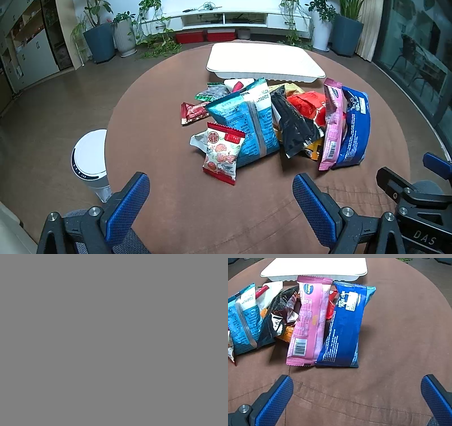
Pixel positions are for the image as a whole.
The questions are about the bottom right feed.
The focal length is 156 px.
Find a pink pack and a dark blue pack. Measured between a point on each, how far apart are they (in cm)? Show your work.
Pink pack: pixel (309, 322), depth ≈ 17.5 cm
Dark blue pack: pixel (346, 327), depth ≈ 17.8 cm
Offset across the image ≈ 4.3 cm
Depth offset = 17.8 - 17.5 = 0.3 cm
Distance = √(offset across the image² + depth offset²) = √(4.3² + 0.3²) = 4.3 cm
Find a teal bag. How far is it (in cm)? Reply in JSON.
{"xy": [242, 317], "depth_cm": 17.9}
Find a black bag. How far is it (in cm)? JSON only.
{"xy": [275, 317], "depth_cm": 17.4}
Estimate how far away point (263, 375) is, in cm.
17.9
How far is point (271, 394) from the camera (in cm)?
7.7
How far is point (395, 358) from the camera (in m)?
0.21
